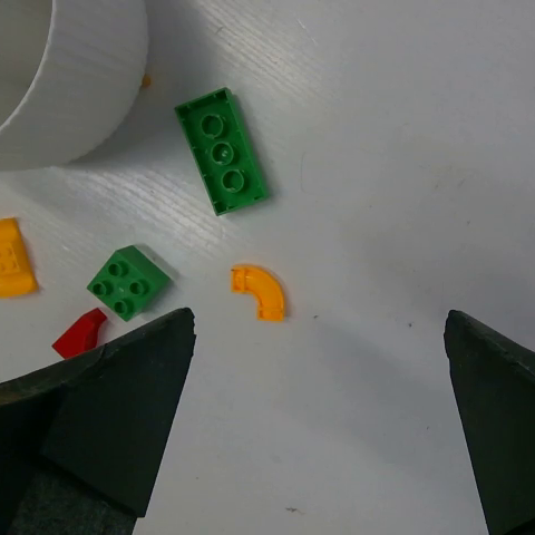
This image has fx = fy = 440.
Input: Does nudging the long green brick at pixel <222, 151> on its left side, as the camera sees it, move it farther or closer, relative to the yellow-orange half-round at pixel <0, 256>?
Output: farther
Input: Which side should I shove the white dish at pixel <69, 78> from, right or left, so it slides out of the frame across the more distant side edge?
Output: left
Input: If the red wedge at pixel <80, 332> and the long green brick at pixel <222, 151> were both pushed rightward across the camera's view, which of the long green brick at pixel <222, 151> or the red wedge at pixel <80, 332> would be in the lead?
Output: the long green brick
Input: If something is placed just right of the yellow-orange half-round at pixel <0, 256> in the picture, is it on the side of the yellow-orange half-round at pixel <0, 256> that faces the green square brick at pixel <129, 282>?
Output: yes
